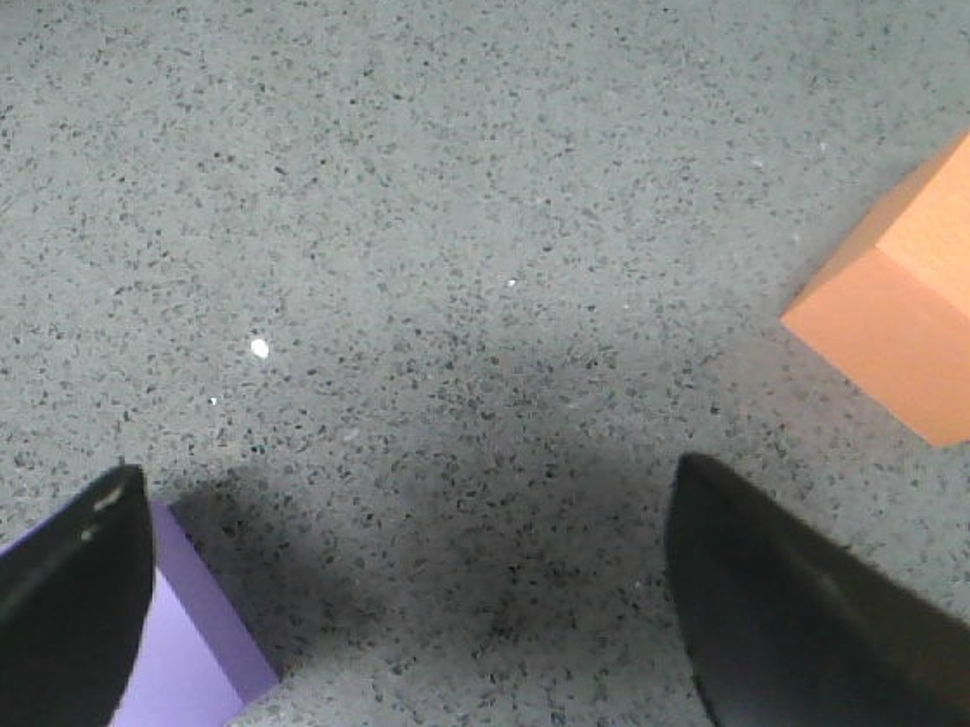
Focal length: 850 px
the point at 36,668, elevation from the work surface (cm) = 17.5
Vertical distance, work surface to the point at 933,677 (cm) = 19.0
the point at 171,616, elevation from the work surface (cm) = 6.1
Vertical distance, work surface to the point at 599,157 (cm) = 0.0
